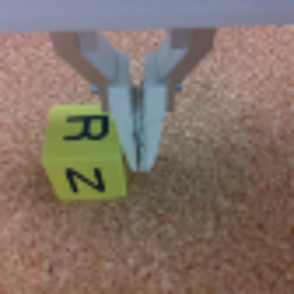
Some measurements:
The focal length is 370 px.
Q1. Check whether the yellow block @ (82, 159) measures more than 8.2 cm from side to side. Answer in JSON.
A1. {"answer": false}

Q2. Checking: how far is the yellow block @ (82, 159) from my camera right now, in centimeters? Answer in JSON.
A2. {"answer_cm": 17.1}

